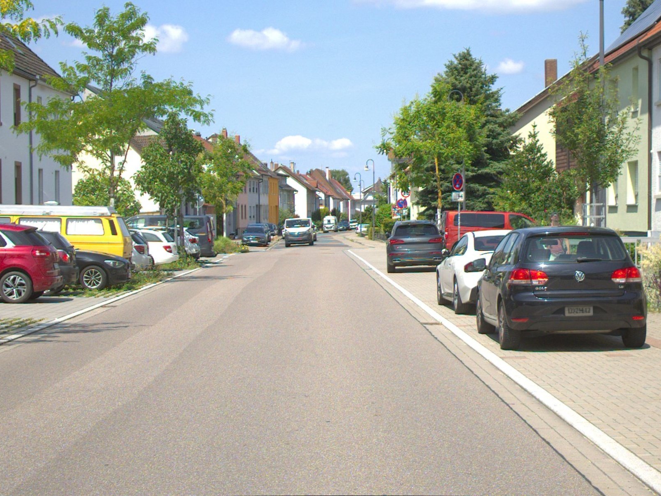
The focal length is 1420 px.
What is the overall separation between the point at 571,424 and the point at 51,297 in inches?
785

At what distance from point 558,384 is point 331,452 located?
4492mm

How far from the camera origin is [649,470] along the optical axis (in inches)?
345

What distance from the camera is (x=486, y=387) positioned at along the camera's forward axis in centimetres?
1338

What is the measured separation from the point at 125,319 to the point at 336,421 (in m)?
13.1

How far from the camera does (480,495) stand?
802 cm

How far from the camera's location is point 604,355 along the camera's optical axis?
16171 millimetres

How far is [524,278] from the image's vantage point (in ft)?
54.7

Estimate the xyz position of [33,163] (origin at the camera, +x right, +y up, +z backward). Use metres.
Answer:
(-11.92, 3.39, -56.86)

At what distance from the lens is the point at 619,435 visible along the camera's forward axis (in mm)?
10254

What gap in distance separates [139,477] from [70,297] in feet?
70.1

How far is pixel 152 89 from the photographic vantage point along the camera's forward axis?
37256 millimetres

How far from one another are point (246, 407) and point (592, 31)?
1209 centimetres

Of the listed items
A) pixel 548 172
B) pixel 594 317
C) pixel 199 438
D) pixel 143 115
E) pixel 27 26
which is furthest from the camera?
pixel 548 172

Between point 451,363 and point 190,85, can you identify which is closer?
point 451,363

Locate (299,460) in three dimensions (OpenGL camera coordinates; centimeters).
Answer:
(-20, -137, -922)

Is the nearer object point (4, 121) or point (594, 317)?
point (594, 317)

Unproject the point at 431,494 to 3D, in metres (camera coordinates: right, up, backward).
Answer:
(0.58, -1.40, -8.09)

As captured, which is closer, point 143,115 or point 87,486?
point 87,486

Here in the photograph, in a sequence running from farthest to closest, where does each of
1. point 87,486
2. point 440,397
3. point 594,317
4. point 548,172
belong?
point 548,172 > point 594,317 > point 440,397 > point 87,486

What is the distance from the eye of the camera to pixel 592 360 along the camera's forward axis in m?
15.7

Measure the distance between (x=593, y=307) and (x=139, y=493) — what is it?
9.40m

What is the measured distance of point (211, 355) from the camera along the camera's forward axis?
16607mm
